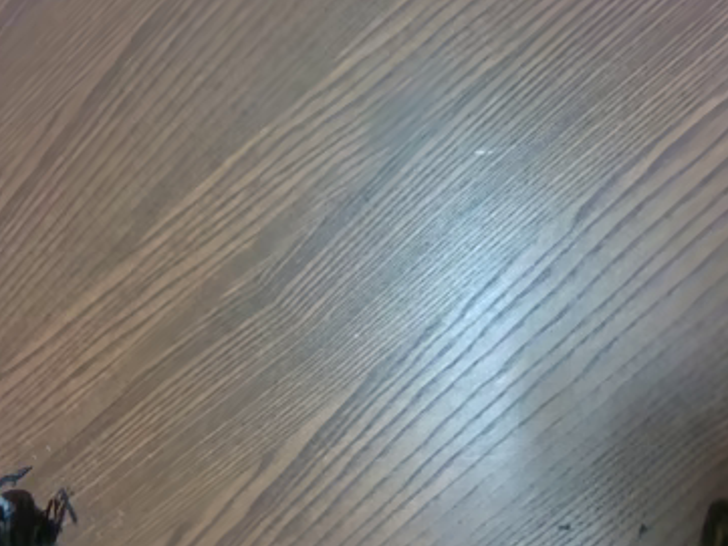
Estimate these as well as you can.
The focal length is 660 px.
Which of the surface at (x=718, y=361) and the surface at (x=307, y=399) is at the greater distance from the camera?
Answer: surface at (x=307, y=399)
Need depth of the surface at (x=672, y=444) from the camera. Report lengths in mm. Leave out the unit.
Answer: 325
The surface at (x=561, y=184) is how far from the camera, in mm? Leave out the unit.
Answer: 354
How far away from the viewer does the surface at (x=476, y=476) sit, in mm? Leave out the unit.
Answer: 354
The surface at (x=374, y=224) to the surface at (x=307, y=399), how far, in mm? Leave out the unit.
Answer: 111
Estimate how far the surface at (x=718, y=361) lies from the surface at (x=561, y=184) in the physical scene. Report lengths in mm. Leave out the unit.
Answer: 122
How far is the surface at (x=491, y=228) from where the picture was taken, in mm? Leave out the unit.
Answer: 364
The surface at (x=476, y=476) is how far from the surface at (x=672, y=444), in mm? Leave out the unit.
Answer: 102
